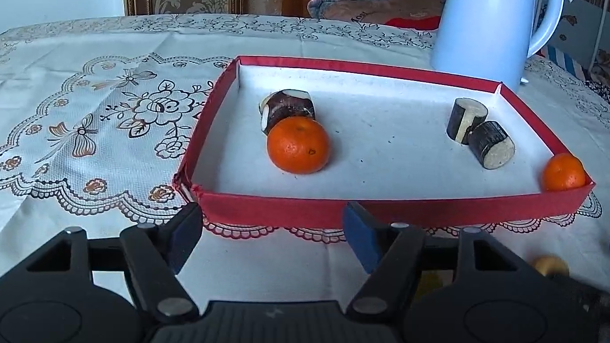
With the origin at the orange seen at (x=298, y=143) and x increasing to the right in the image, is the white electric kettle's x coordinate negative or positive?
Answer: Positive
Filling the blank in 'the white electric kettle is to the ___ of the orange seen at (x=298, y=143)', which word makes it true, right or left?
Answer: Right
